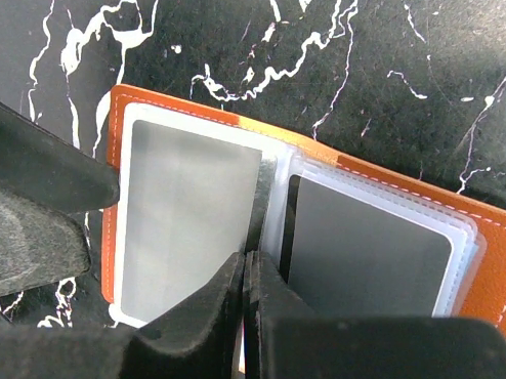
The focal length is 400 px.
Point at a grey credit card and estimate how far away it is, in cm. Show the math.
Location: (354, 258)
Endpoints: (284, 234), (437, 295)
Size in pixels = √((437 − 284)² + (295 − 234)²) = 165 px
Actual size ≈ 5.2 cm
Depth = focal length × actual size / size in pixels = 400 × 5.2 / 165 = 12.6 cm
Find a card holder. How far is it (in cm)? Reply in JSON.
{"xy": [213, 192], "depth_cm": 14.6}
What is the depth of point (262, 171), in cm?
13.7
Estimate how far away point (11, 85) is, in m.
0.198
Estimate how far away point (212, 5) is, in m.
0.138
